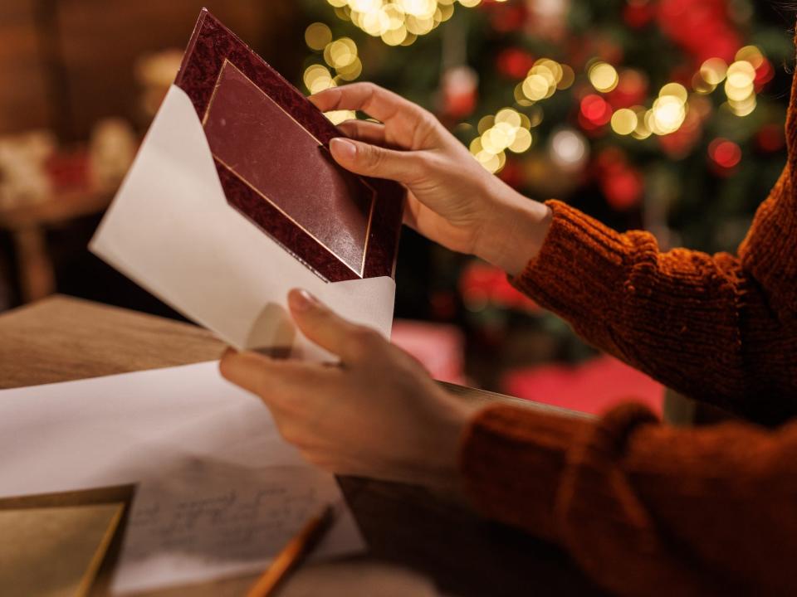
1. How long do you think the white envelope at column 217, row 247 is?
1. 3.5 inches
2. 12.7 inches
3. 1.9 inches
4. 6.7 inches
4.
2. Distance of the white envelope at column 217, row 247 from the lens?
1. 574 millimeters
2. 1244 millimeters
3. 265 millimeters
1.
